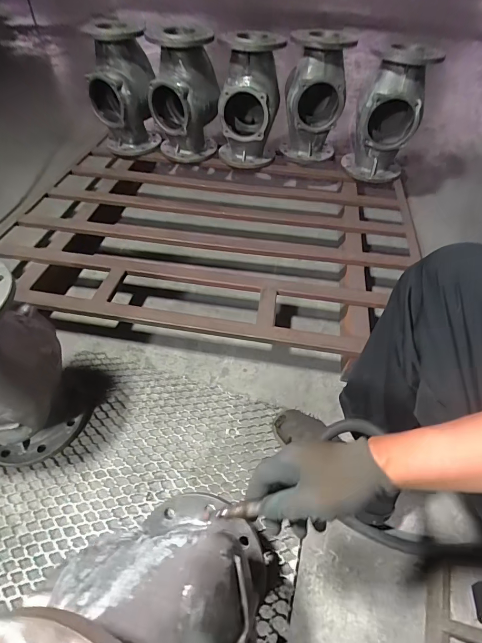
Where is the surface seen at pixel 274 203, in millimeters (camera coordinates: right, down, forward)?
(124, -428, 1289)

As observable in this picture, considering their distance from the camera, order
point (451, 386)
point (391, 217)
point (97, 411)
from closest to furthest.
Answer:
point (451, 386) → point (97, 411) → point (391, 217)

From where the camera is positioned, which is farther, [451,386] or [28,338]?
[28,338]

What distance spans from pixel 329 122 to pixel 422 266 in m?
1.028

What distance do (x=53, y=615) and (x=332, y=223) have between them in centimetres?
109.8

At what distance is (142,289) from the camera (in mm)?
1055

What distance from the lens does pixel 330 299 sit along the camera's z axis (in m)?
0.895

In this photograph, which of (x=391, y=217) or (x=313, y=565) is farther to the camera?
(x=391, y=217)

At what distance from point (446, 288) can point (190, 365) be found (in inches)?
24.52

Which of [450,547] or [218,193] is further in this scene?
[218,193]

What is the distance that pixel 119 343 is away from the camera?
0.927 meters

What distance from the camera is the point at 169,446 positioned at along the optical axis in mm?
746

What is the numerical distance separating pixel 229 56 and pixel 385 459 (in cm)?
128.6

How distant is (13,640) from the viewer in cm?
24.0

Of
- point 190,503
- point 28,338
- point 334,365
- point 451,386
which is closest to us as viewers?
point 451,386

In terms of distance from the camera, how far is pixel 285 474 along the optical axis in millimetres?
370

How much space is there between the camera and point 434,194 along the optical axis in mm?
1461

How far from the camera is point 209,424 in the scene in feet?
2.560

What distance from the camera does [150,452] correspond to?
73.6cm

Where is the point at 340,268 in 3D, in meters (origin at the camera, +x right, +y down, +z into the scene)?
(0.308, -0.166, 1.099)

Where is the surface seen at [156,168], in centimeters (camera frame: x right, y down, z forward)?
(-34.0, -61.4, 142.3)

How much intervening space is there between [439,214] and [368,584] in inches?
52.39

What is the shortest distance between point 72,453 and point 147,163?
3.627 ft
